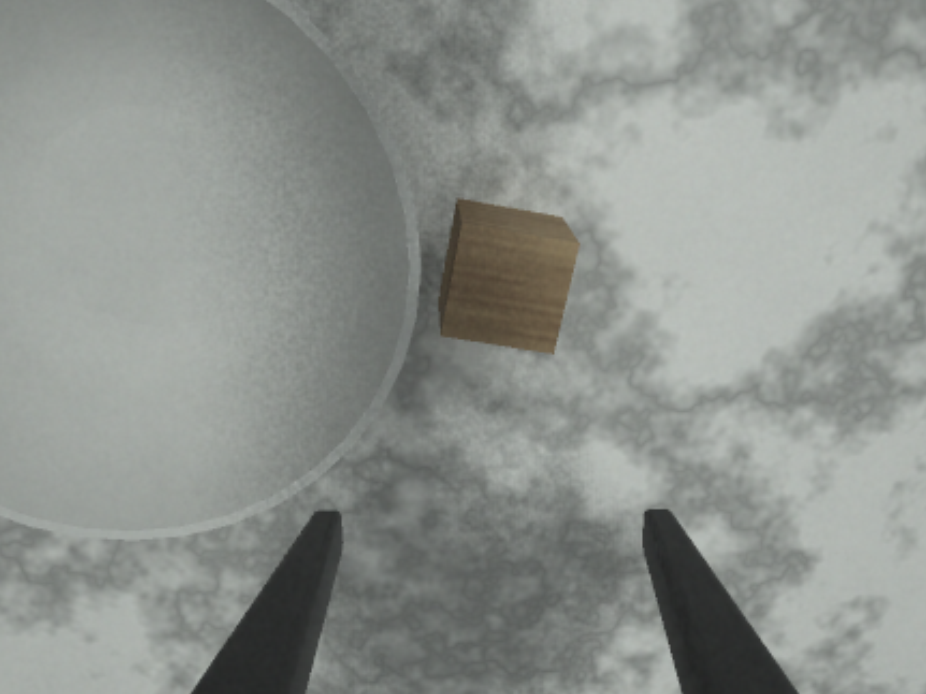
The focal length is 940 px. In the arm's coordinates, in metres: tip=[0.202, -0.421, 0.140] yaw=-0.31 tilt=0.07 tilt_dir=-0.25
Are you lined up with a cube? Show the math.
Cube: pixel (505, 276)
Where the gripper would land: (459, 299)
Error right in the image ~ 0.012 m
Error up in the image ~ 0.007 m
Image right, in the arm's axes = (cos(yaw), sin(yaw)) = (cos(-0.31), sin(-0.31)) = (0.952, -0.305)
Image up, in the arm's axes = (-sin(yaw), cos(yaw)) = (0.305, 0.952)
Move = error right * image right + error up * image up = 0.012 * (0.952, -0.305) + 0.007 * (0.305, 0.952) = (0.014, 0.003) m
New position = tip + move = (0.202, -0.421) + (0.014, 0.003) = (0.216, -0.418) m
Distance to move = sqrt(0.014**2 + 0.003**2) = 0.014 m
Lined up (within 0.02 m)? 0.014 < 0.02, so yes
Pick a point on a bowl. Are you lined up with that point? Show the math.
Bowl: pixel (97, 239)
Where the gripper would land: (459, 299)
Error right in the image ~ -0.106 m
Error up in the image ~ 0.012 m
Image right, in the arm's axes = (cos(yaw), sin(yaw)) = (cos(-0.31), sin(-0.31)) = (0.952, -0.305)
Image up, in the arm's axes = (-sin(yaw), cos(yaw)) = (0.305, 0.952)
Move = error right * image right + error up * image up = -0.106 * (0.952, -0.305) + 0.012 * (0.305, 0.952) = (-0.097, 0.044) m
New position = tip + move = (0.202, -0.421) + (-0.097, 0.044) = (0.105, -0.377) m
Distance to move = sqrt((-0.097)**2 + 0.044**2) = 0.107 m
Lined up (within 0.02 m)? 0.107 >= 0.02, so no
